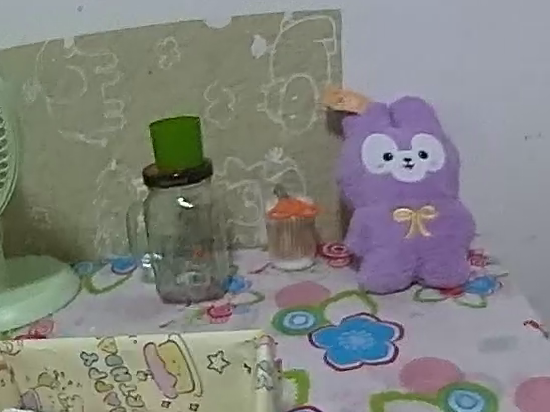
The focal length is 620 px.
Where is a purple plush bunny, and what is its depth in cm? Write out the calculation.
Position in the image: (407, 194)
Opposite edges: (346, 200), (458, 188)
Apparent size = sqrt((458 - 346)^2 + (200 - 188)^2) = 113 px
Actual size ≈ 12.0 cm
Depth = focal length * actual size / apparent size = 620 * 12.0 / 113 = 65.8 cm
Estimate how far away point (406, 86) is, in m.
0.691
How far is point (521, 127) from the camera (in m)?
0.707
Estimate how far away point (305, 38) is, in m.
0.671
